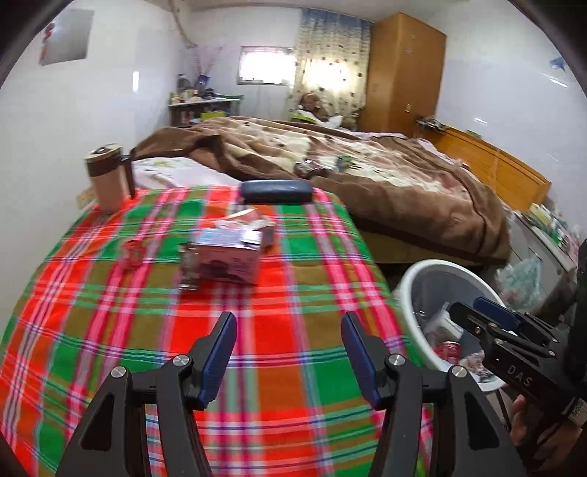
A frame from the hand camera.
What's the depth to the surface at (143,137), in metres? It's roughly 1.449m from the lens.
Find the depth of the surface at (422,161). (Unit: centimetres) Approximately 118.4cm.
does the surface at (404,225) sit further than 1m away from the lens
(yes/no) no
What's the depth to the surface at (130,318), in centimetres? About 19.5cm from the camera.
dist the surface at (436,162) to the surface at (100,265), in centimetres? ~162.9cm
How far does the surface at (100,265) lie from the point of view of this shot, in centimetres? Looks like 24.1cm.
